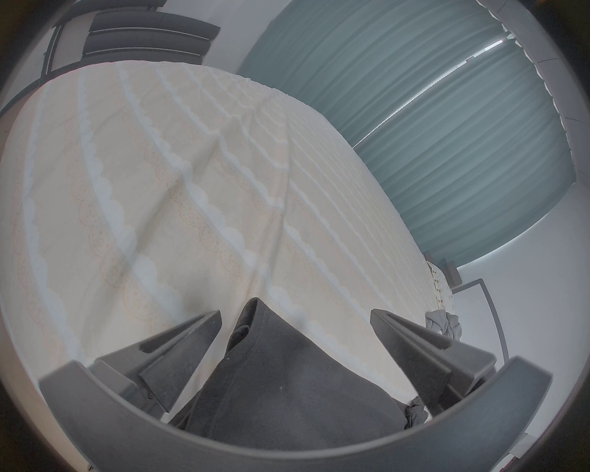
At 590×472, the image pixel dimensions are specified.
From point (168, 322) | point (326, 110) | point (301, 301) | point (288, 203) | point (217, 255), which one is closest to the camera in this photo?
point (168, 322)

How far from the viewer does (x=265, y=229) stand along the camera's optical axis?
6.89 inches

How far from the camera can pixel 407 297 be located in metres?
0.402

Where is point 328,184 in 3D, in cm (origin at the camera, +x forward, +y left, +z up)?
(35.2, -7.9, 11.9)

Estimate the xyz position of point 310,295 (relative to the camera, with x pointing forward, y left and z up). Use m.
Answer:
(0.177, -0.019, -0.069)

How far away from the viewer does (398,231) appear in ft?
2.266

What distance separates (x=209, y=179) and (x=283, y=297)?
0.147m

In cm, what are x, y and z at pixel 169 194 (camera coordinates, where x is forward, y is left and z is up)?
(11.6, 10.9, 3.6)

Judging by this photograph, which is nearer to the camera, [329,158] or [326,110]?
[329,158]

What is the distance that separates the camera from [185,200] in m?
0.128

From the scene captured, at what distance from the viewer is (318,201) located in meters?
0.284

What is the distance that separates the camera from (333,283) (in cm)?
21.2

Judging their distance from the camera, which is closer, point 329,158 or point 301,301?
point 301,301

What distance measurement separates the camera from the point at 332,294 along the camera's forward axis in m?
0.201

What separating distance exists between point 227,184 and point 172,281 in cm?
11.8

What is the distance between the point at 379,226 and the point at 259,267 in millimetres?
456

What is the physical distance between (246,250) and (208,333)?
3.36 inches

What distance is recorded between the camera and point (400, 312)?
0.327 m

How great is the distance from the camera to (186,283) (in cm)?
10.4

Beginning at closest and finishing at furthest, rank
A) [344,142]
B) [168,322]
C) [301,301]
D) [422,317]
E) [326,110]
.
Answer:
[168,322]
[301,301]
[422,317]
[344,142]
[326,110]

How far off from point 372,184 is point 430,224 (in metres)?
1.098

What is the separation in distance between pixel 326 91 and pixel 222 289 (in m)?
1.671

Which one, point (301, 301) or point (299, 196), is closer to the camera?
point (301, 301)
